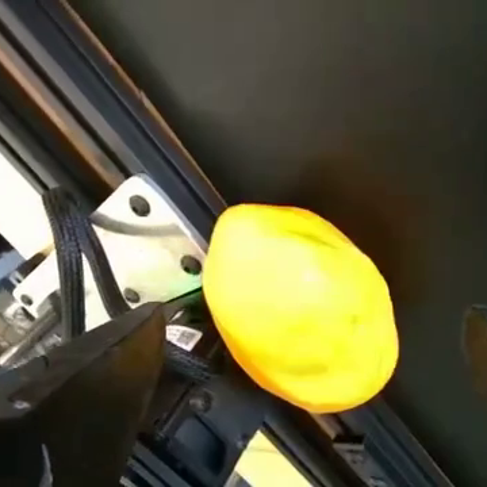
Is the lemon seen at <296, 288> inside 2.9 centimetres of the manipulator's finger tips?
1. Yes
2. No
1
